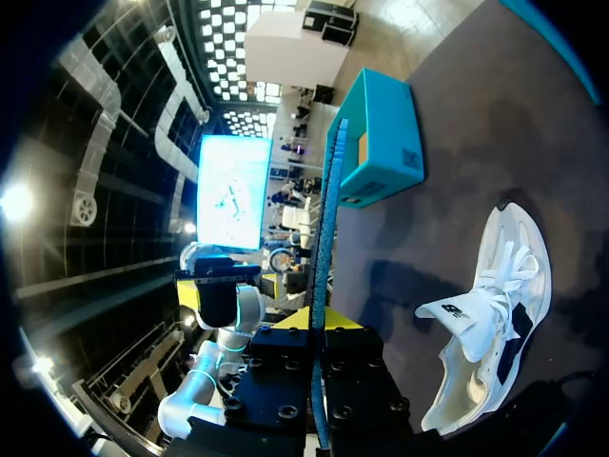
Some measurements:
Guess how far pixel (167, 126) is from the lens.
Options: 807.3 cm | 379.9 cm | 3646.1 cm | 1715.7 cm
379.9 cm
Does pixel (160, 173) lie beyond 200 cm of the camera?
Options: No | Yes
Yes
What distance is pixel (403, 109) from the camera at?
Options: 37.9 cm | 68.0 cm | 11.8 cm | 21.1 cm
37.9 cm
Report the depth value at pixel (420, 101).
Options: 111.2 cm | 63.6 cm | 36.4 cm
36.4 cm
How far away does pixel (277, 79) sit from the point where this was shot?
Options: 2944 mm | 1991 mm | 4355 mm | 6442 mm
4355 mm
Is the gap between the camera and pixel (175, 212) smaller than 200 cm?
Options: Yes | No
No
